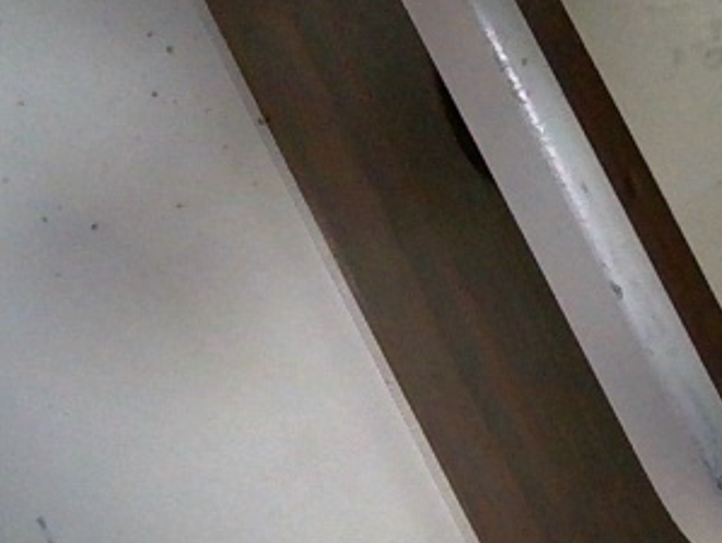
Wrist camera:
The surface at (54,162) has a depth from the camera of 28 cm.
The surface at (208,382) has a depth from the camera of 27 cm.
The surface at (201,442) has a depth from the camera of 26 cm.
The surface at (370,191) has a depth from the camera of 25 cm.
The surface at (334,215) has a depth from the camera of 28 cm.
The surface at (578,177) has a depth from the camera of 12 cm.
